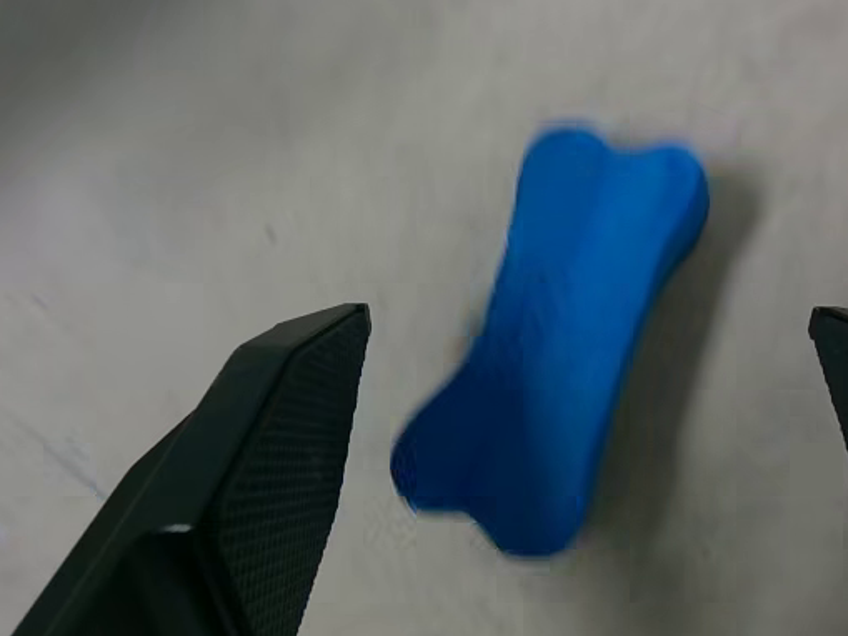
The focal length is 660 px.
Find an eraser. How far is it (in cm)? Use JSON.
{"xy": [557, 332], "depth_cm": 10.6}
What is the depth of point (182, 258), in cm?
14.5
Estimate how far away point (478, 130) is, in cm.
13.7
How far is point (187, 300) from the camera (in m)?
0.142
